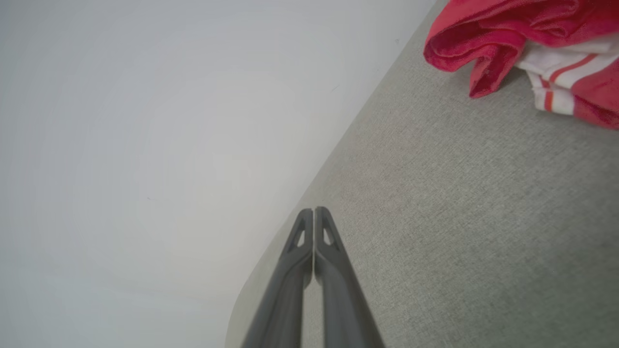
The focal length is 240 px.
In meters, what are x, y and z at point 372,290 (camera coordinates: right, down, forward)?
(0.055, 0.102, 0.207)

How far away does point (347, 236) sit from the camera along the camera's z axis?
0.264 meters

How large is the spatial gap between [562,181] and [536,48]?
3.24 inches

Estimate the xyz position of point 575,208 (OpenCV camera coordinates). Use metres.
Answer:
(0.132, 0.017, 0.111)

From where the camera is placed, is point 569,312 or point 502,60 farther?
point 502,60

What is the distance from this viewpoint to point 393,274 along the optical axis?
192 mm

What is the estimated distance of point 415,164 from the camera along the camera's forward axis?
0.214 metres

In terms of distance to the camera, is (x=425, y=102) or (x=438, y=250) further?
(x=425, y=102)

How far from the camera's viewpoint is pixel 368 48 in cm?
50.2

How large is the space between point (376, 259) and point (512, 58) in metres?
0.178

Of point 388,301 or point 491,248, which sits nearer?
point 491,248

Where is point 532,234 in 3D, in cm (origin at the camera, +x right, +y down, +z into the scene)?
(12.0, 3.2, 12.4)

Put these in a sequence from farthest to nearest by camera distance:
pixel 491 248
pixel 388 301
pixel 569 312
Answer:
pixel 388 301
pixel 491 248
pixel 569 312

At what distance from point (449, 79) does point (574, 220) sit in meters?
0.155

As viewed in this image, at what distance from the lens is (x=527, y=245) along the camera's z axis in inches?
4.89

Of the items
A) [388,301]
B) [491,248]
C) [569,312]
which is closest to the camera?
[569,312]

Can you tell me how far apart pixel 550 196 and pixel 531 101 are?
6.3cm

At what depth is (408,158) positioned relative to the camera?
0.226m

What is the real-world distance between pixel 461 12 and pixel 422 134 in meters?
0.102

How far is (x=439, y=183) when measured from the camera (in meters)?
0.183

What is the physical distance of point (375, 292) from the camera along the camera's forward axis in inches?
8.00

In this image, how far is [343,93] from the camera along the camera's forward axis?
0.538 metres

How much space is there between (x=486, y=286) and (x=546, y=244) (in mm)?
39
